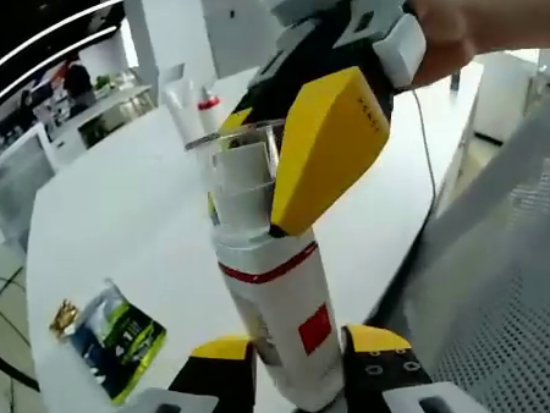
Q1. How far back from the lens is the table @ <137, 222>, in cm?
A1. The table @ <137, 222> sits about 40.8 cm away.

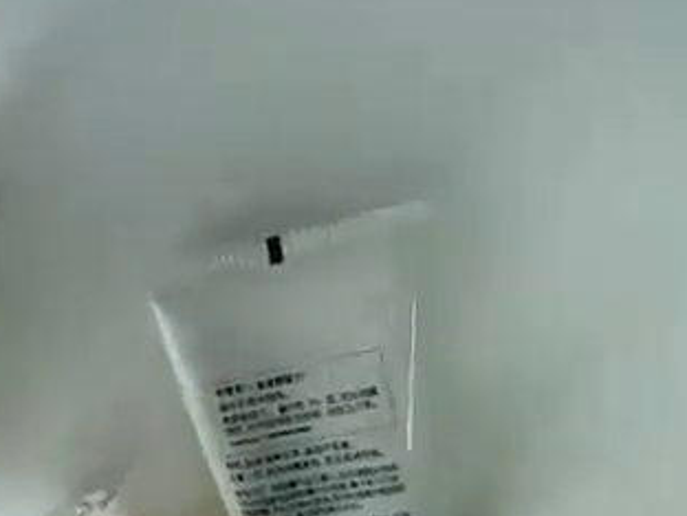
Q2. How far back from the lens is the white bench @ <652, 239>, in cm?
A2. The white bench @ <652, 239> sits about 9.7 cm away.

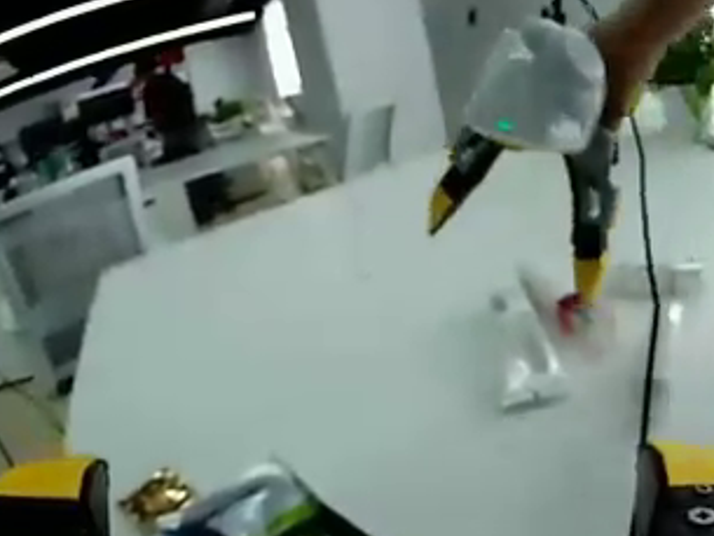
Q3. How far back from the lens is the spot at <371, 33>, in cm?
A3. The spot at <371, 33> sits about 287.3 cm away.

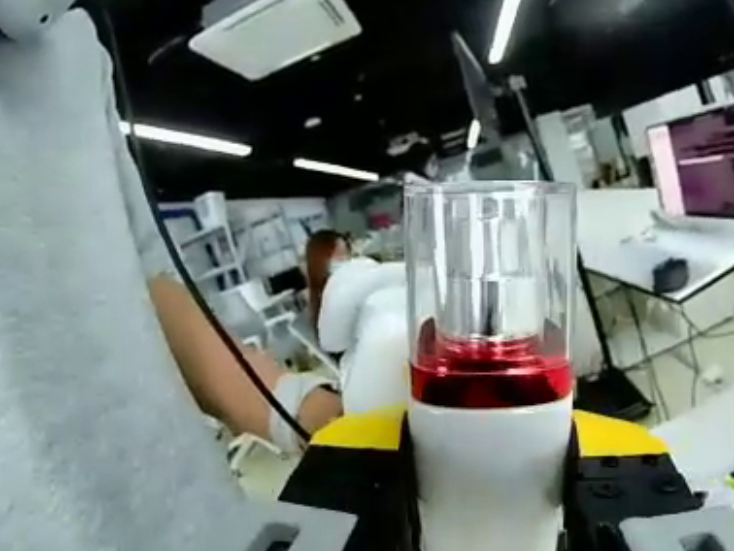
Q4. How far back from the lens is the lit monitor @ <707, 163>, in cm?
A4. The lit monitor @ <707, 163> sits about 54.4 cm away.

